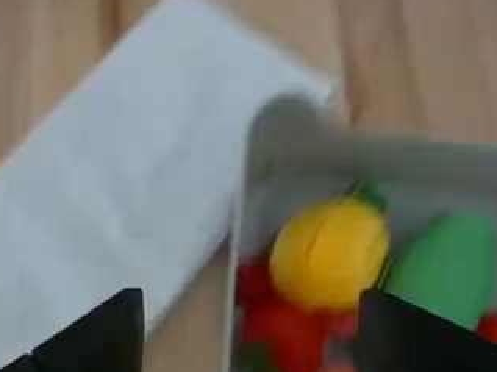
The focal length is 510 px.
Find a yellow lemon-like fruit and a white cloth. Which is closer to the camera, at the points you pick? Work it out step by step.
Yellow lemon-like fruit: pixel (328, 252), depth ≈ 22.1 cm
White cloth: pixel (94, 208), depth ≈ 26.4 cm
Comparison: 22.1 < 26.4
Closer: yellow lemon-like fruit
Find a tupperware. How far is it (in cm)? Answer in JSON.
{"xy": [454, 193], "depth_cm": 27.9}
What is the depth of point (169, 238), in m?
0.262
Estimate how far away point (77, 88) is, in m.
0.284
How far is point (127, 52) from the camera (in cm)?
29.1
